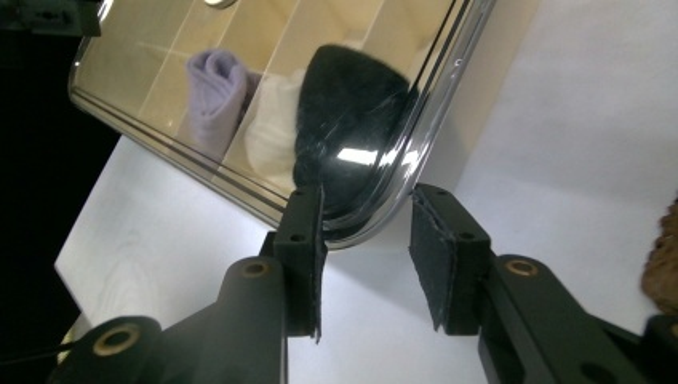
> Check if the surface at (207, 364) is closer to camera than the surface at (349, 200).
Yep.
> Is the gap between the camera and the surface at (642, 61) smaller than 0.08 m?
Nope.
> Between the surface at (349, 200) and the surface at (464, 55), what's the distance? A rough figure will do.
0.06 m.
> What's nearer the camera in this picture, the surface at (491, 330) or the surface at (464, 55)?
The surface at (491, 330).
